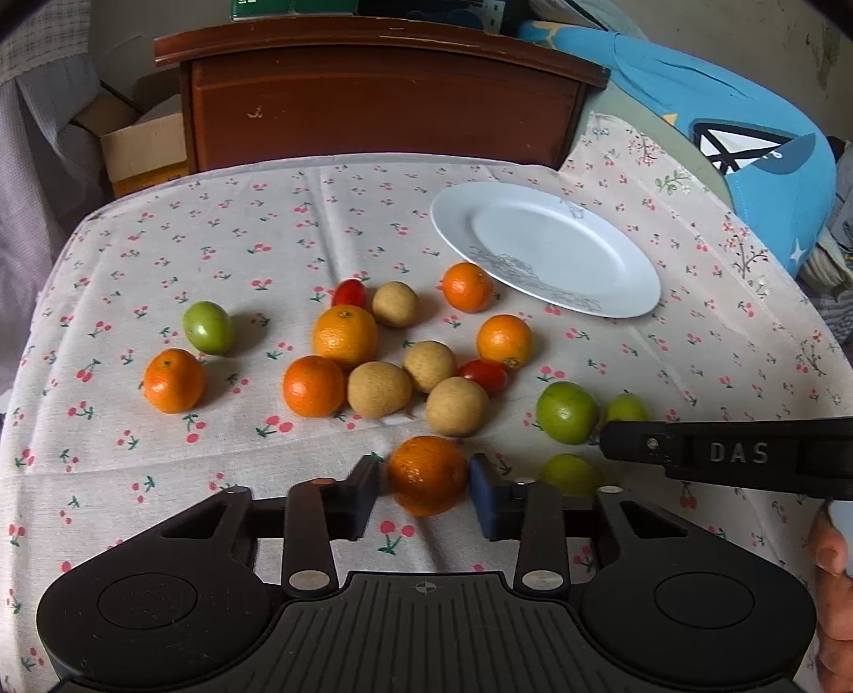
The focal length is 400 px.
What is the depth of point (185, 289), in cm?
22.9
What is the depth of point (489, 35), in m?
0.290
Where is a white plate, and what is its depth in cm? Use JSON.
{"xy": [546, 246], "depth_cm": 31.6}
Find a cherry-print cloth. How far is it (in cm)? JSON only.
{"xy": [733, 343], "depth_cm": 28.1}
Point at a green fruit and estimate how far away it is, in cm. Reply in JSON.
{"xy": [566, 410], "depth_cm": 18.0}
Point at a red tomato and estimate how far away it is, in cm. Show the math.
Position in the image: (487, 373)
Edge pixels: (467, 362), (505, 387)
Apparent size = √((505 - 467)² + (387 - 362)²) = 45 px
Real size ≈ 2.3 cm
Distance = focal length × real size / apparent size = 400 × 2.3 / 45 = 20.4 cm
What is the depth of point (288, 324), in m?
0.221
